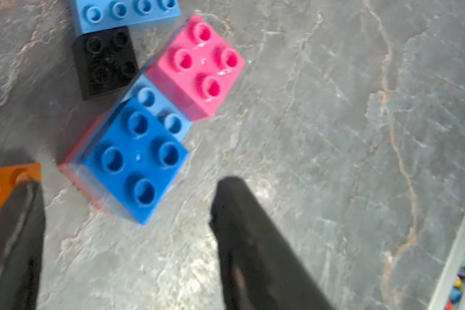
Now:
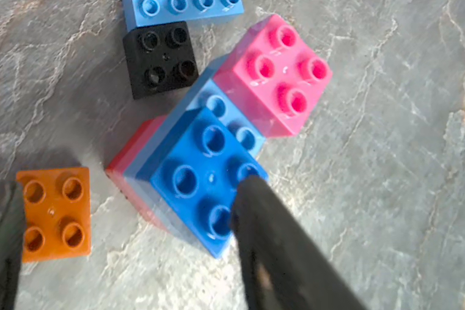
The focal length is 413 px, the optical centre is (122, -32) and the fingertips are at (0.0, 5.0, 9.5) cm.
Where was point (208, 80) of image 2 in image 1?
[141, 75]
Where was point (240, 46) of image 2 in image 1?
[167, 44]
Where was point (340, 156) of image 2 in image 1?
[272, 138]
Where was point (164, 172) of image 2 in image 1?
[95, 155]
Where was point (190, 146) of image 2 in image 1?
[118, 131]
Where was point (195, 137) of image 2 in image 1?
[123, 123]
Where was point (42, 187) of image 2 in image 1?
out of view
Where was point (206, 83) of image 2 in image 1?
[139, 78]
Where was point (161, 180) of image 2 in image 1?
[93, 162]
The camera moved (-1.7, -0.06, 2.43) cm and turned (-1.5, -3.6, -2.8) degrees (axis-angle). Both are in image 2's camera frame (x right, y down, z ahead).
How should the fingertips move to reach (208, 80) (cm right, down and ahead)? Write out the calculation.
Match in image 1: (141, 75)
Lens distortion: small
With the camera's turn undone = (141, 75) rotated by (1.5, 3.6, 2.8) degrees = (162, 65)
Disparity in x = 162 - 208 = -46 px
Pixels from centre = 162 - 122 = 40 px
Depth = (focal length · move right - pixels from centre · move ahead) / disparity = (413 · (-1.7) - 40 · 2.43) / (-46) = (-702.1 - 97.2) / (-46) = -799.3 / (-46) = 17.4 cm
Right of the camera ≈ 3.6 cm
Down from the camera ≈ 4.4 cm
Offset = (right, down, depth) - fingertips = (3.6, 4.4, 17.4) - (0.0, 5.0, 9.5) = (3.6, -0.6, 7.9) cm
Between the fingers? no
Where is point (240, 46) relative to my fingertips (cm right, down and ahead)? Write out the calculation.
Match in image 1: (167, 44)
Lens distortion: small
With the camera's turn undone = (167, 44) rotated by (1.5, 3.6, 2.8) degrees = (190, 36)
Disparity in x = 190 - 240 = -50 px
Pixels from centre = 190 - 122 = 68 px
Depth = (focal length · move right - pixels from centre · move ahead) / disparity = (413 · (-1.7) - 68 · 2.43) / (-50) = (-702.1 - 165.24) / (-50) = -867.34 / (-50) = 17.3 cm
Right of the camera ≈ 4.9 cm
Down from the camera ≈ 3.1 cm
Offset = (right, down, depth) - fingertips = (4.9, 3.1, 17.3) - (0.0, 5.0, 9.5) = (4.9, -1.9, 7.8) cm
Between the fingers? no
